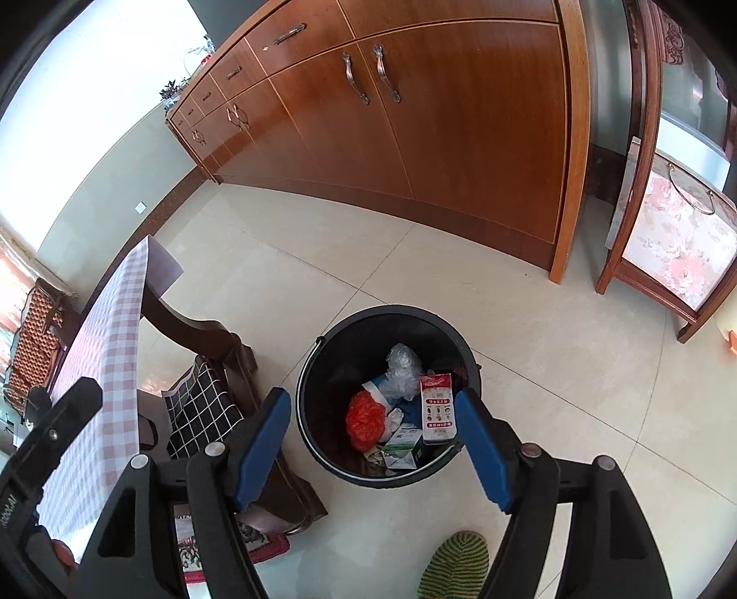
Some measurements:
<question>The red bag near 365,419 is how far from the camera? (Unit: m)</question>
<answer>Its depth is about 0.425 m.</answer>
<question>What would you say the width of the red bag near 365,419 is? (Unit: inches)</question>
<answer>Around 2.6 in across.</answer>
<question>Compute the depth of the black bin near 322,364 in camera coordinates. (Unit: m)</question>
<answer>0.416 m.</answer>
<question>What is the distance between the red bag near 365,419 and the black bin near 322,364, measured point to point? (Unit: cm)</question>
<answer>The distance is about 11.1 cm.</answer>
